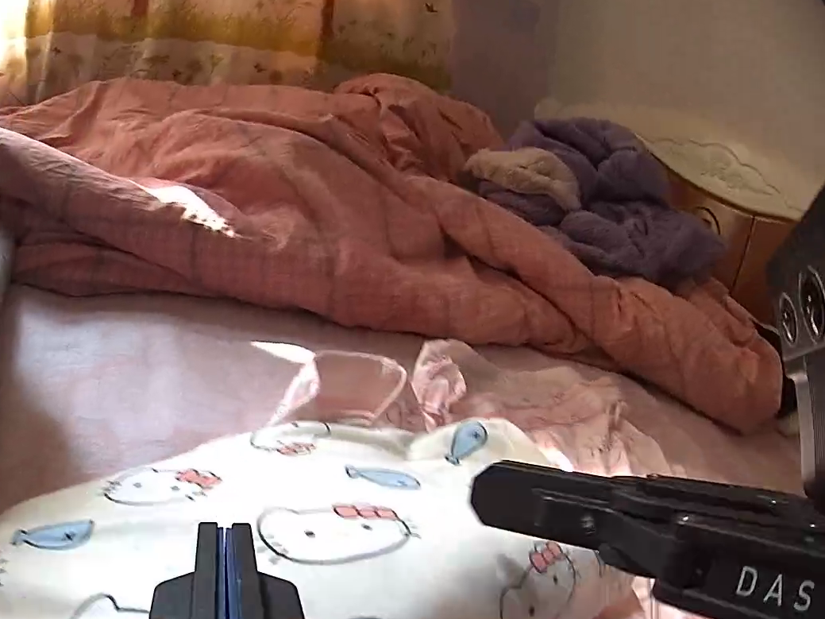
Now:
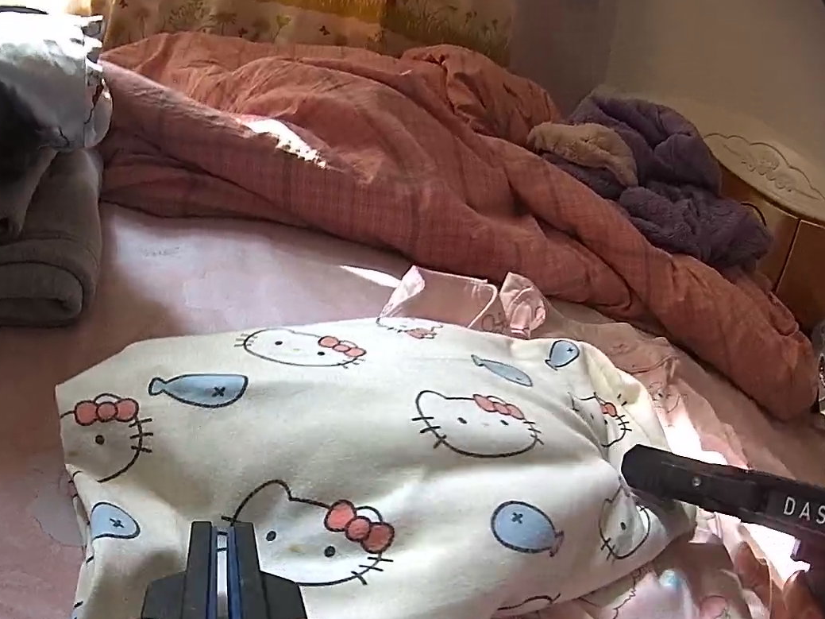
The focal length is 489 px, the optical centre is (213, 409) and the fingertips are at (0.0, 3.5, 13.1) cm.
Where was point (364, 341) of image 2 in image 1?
[226, 467]
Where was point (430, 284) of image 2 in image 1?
[333, 371]
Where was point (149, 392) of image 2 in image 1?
[11, 542]
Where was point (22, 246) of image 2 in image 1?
out of view
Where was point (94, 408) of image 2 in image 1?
out of view
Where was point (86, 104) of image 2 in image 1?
out of view
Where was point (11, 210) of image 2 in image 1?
out of view
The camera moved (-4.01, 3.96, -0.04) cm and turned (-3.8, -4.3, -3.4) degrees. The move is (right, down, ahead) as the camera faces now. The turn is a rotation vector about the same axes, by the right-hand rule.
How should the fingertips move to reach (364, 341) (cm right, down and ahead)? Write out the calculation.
In image 1: (226, 467)
Lens distortion: small
Corrected for the turn = (226, 467) rotated by (3.8, 4.3, 3.4) degrees = (260, 436)
Parallax in x = 260 - 364 = -104 px
Pixels from centre = 260 - 213 = 47 px
Depth = (focal length * move right - pixels from centre * move ahead) / parallax = (489 * (-4.01) - 47 * (-0.04)) / (-104) = (-1960.89 - (-1.88)) / (-104) = -1959.01 / (-104) = 18.8 cm
Right of the camera ~ 6.0 cm
Down from the camera ~ -2.8 cm
From the fingertips = (right, down, depth) - fingertips = (6.0, -2.8, 18.8) - (0.0, 3.5, 13.1) = (6.0, -6.3, 5.7) cm
Is that point where the fingertips would close? no
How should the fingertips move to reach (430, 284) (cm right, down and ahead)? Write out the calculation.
In image 1: (333, 371)
Lens distortion: too large to triangulate
Depth by eye ~ 25.2 cm
Right of the camera ~ 12.3 cm
Down from the camera ~ -7.2 cm
From the fingertips = (right, down, depth) - fingertips = (12.3, -7.2, 25.2) - (0.0, 3.5, 13.1) = (12.3, -10.7, 12.1) cm
Is that point where the fingertips would close? no
